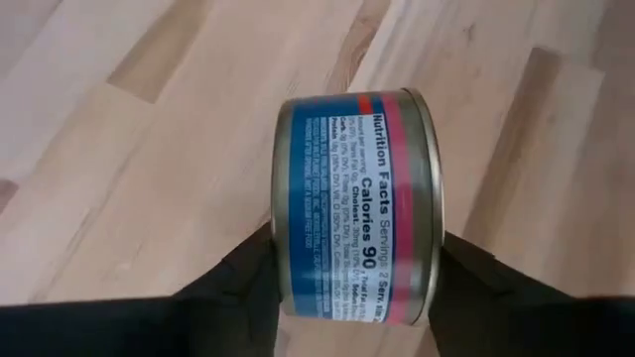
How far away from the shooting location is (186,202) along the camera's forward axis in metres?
0.167

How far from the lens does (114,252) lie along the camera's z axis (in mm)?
161

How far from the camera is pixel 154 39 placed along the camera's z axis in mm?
186

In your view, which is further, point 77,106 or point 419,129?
point 77,106

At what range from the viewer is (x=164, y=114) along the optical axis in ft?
0.580

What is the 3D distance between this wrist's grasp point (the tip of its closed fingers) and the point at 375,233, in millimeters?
29

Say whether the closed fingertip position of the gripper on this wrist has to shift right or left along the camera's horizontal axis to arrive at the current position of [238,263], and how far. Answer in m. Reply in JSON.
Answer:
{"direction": "left", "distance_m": 0.030}

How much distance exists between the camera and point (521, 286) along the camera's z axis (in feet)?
0.207

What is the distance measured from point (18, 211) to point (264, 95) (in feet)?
0.461

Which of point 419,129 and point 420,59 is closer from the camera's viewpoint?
point 419,129

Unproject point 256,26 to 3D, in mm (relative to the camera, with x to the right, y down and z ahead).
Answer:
(-40, -90, 189)

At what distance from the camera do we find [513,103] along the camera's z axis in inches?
7.20

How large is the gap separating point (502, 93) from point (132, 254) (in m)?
0.219

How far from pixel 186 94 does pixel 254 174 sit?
2.39 inches

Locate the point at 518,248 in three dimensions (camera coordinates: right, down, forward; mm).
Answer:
(101, 36, 166)

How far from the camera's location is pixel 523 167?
17.5 cm

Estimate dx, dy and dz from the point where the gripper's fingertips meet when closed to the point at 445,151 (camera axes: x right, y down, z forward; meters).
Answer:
(0.056, -0.033, 0.067)

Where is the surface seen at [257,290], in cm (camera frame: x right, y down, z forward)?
(-1.4, 2.3, 6.6)

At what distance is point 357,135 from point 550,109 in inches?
6.14

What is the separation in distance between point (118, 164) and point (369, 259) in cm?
15.3

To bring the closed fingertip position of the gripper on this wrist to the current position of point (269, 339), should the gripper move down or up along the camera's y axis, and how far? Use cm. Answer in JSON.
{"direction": "down", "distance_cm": 2.0}

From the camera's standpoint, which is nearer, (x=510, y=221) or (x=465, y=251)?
(x=465, y=251)

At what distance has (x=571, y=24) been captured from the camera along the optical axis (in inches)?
7.66

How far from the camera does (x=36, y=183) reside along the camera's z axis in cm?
16.7

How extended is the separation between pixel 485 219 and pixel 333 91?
4.23 inches
